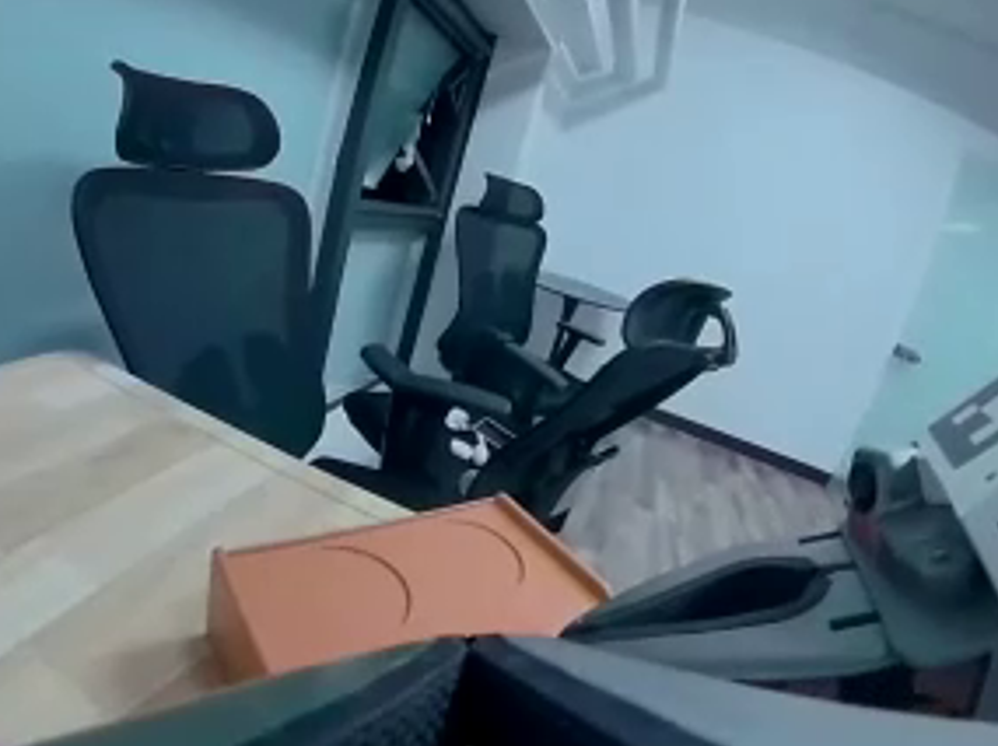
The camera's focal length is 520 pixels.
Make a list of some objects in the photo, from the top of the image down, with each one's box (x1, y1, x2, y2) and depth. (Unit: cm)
- black office chair: [70, 63, 326, 455]; 77.9 cm
- black office chair: [343, 175, 571, 452]; 221.2 cm
- black office chair: [319, 343, 718, 529]; 117.3 cm
- orange box: [207, 497, 609, 683]; 37.8 cm

